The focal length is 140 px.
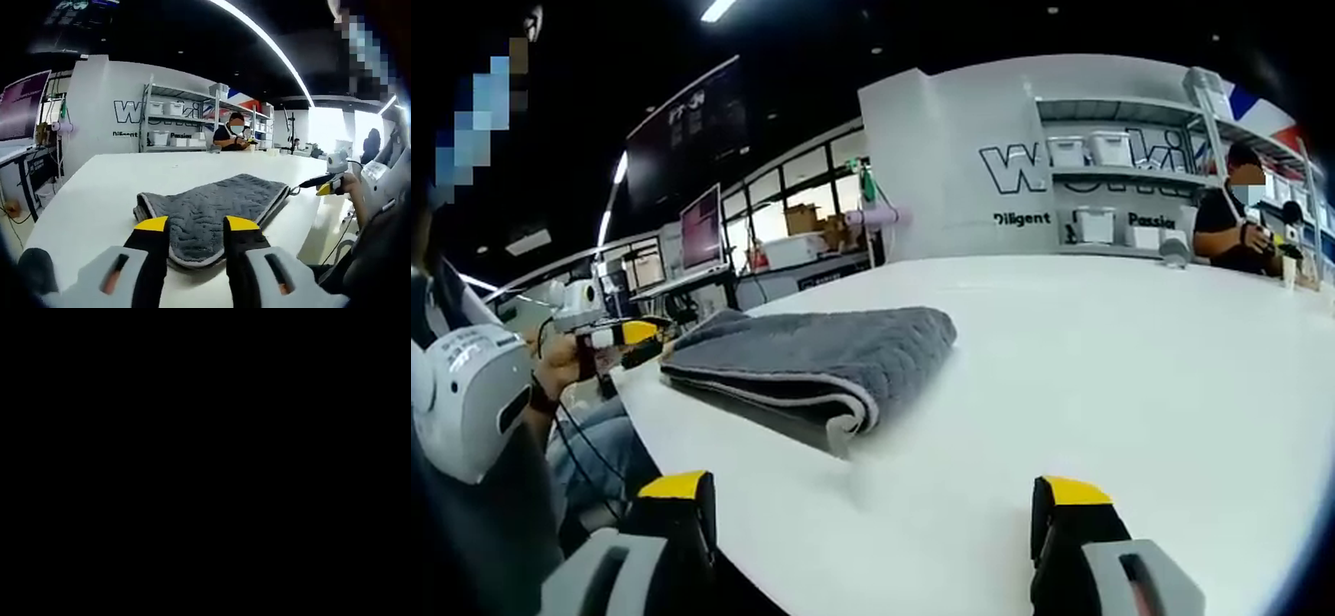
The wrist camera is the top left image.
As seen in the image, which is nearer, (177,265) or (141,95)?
(177,265)

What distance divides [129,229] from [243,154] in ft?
4.336

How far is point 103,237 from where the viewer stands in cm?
14.3

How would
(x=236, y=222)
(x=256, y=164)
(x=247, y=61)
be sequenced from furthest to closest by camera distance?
(x=247, y=61)
(x=256, y=164)
(x=236, y=222)

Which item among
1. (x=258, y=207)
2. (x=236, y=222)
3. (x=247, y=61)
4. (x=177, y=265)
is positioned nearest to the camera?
(x=236, y=222)

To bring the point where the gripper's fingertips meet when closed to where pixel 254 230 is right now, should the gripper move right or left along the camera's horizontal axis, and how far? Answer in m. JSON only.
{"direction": "right", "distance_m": 0.041}

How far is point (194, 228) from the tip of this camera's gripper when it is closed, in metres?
0.063

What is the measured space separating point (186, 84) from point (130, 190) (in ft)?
10.525

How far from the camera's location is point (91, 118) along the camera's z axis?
5.939 ft

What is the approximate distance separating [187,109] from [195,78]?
37.19 inches

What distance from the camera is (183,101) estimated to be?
2984mm

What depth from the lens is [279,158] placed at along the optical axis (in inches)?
45.80

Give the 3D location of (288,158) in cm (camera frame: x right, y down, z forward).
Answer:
(90.5, 2.8, 123.5)

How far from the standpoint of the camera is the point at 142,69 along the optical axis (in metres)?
2.286

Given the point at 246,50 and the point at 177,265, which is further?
the point at 246,50

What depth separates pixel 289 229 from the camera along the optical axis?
0.627ft

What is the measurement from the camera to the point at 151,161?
787 mm

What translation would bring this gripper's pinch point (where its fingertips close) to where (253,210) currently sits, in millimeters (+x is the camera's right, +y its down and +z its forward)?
(95, 49, 94)

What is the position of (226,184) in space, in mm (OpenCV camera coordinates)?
(61, 75, 340)

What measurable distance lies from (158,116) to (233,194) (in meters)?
2.108

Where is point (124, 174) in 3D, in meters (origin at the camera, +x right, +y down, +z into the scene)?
(-0.314, 0.078, 0.479)

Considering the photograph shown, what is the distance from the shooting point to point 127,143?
236.8cm

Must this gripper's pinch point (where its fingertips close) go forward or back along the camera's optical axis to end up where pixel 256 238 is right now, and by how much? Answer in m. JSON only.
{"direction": "back", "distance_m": 0.050}

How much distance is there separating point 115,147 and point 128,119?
59.3 centimetres

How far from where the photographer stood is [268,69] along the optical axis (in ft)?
8.943

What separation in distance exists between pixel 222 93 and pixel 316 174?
285.9 centimetres

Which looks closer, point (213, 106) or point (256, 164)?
point (256, 164)
